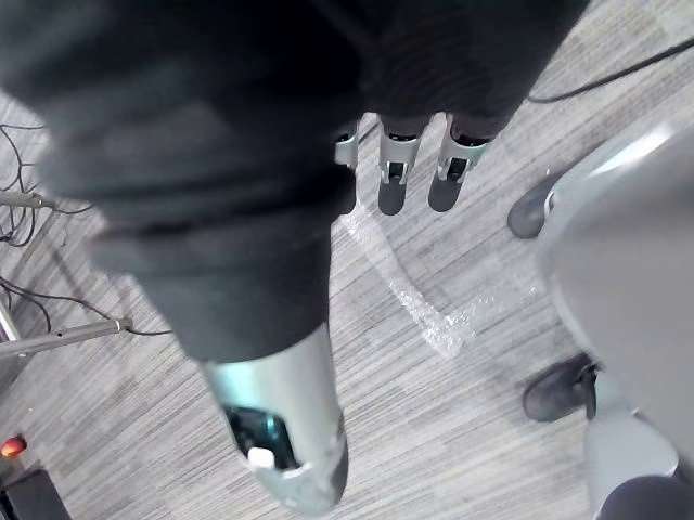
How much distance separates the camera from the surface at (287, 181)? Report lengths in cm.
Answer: Looks like 5.5 centimeters.
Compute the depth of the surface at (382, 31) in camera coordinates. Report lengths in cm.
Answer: Roughly 5.8 centimeters from the viewpoint.
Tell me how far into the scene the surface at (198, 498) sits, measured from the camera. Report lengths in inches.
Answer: 33.1 inches.
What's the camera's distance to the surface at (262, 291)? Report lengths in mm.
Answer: 62 millimeters, roughly.
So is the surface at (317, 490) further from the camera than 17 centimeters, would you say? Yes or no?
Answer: no
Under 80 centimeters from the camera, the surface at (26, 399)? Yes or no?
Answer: no
